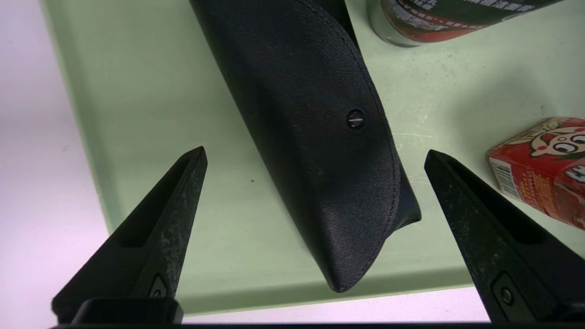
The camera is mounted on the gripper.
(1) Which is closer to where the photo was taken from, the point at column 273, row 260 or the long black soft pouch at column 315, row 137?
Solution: long black soft pouch at column 315, row 137
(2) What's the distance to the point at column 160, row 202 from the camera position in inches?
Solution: 3.4
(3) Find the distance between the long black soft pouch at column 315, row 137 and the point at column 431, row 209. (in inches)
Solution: 4.2
